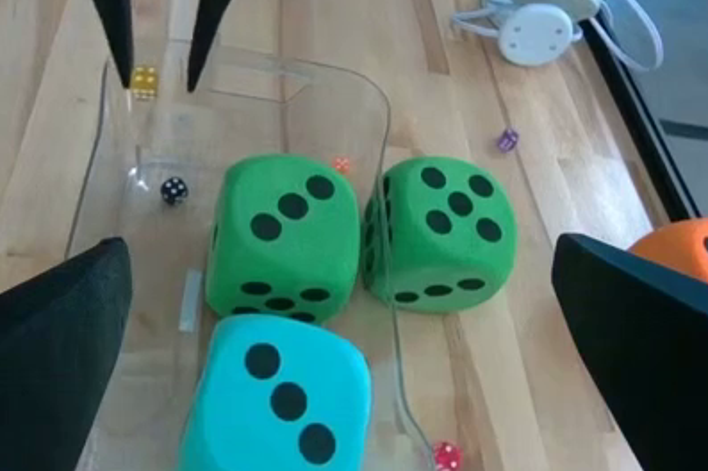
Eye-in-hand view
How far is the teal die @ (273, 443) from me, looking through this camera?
250 millimetres
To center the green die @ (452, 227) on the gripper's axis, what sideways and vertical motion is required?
78 millimetres to the right; 96 millimetres down
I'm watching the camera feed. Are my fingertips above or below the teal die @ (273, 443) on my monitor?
Above
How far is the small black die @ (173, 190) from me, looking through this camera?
390 millimetres
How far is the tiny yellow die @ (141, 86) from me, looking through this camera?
290 millimetres
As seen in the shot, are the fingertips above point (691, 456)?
Yes
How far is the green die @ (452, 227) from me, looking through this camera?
347 millimetres
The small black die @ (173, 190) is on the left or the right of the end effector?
Left
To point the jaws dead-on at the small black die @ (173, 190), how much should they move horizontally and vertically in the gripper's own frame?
97 millimetres to the left; 91 millimetres down
